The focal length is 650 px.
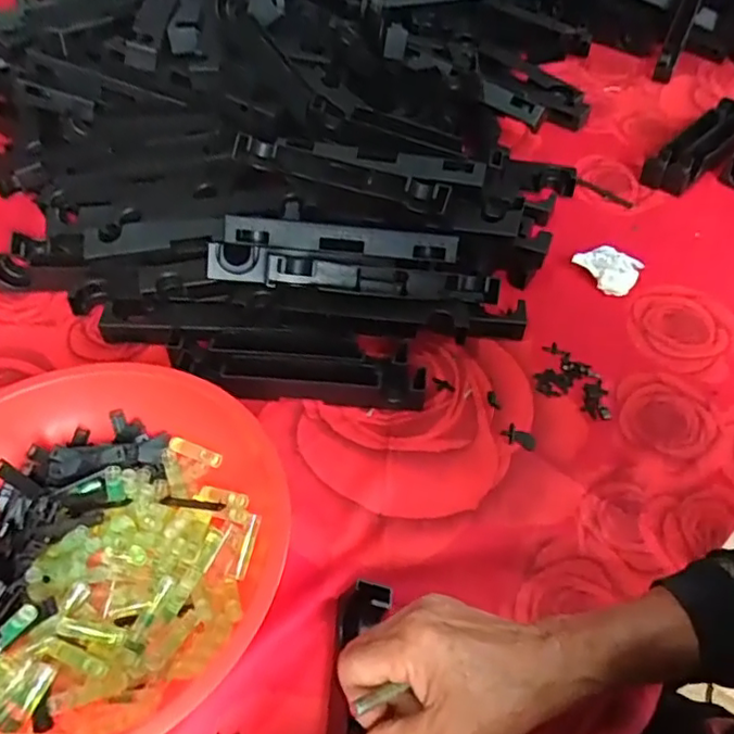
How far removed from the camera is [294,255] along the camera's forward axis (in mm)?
544

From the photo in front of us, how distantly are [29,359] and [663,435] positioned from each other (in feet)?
1.747

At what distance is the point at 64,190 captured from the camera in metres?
0.650

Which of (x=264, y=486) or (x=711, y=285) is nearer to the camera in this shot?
(x=264, y=486)

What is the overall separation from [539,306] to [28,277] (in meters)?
0.478

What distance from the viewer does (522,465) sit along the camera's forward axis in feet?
1.629

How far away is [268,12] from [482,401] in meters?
0.538

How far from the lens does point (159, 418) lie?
0.460 metres

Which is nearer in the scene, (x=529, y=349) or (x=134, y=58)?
(x=529, y=349)

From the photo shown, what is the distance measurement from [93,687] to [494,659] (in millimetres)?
220

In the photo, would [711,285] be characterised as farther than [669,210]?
No

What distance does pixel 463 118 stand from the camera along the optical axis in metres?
0.747

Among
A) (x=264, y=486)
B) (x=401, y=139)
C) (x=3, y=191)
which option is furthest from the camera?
(x=3, y=191)

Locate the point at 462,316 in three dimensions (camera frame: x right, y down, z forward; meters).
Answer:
(0.083, -0.044, 0.562)

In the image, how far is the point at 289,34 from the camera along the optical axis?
74.0 centimetres

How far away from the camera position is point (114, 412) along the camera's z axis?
46.3 cm

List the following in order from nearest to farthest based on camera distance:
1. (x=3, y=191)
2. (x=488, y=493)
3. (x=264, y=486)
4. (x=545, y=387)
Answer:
(x=264, y=486) < (x=488, y=493) < (x=545, y=387) < (x=3, y=191)

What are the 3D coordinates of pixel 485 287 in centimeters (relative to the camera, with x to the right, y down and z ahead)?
(10.2, -6.9, 55.7)

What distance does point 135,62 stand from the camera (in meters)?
0.648

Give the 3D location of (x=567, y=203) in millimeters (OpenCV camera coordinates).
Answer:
(221, -180, 713)

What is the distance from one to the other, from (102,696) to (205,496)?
13.4 cm

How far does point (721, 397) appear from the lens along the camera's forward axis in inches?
21.68

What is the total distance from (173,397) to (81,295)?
19.9 centimetres
